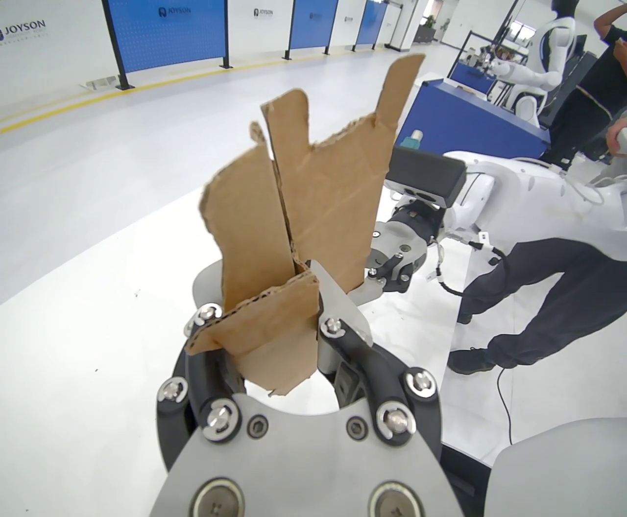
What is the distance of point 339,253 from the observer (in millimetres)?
142

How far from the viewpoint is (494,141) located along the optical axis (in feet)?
3.302

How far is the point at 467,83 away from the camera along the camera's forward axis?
2.055 meters

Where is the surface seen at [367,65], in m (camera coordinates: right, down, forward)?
(1.224, -3.823, 4.368)

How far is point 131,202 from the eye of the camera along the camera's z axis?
1313 millimetres

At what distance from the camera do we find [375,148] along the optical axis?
107 millimetres

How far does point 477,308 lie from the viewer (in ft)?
3.575

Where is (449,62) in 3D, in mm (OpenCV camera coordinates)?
(3170, -4382, 4793)

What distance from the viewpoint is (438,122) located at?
1.105 m

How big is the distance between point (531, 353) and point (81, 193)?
2.320 metres

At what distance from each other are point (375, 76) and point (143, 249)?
5.131 m

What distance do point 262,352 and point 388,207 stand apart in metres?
0.570

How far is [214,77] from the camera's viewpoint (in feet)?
8.781

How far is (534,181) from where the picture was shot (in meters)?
0.275

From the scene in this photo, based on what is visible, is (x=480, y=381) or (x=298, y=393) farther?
(x=480, y=381)

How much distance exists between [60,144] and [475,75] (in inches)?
134.19

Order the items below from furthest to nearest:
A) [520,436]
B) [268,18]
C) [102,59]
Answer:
[268,18] > [102,59] > [520,436]

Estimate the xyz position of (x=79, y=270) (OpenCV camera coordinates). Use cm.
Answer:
(-35.5, 1.2, 35.1)

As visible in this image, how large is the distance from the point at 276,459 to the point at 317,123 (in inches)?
107.53

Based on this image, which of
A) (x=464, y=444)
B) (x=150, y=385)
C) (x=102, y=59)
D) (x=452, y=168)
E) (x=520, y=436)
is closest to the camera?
(x=452, y=168)

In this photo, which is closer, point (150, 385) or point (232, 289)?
point (232, 289)

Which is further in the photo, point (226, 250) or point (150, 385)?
point (150, 385)

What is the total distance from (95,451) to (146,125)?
231.6cm
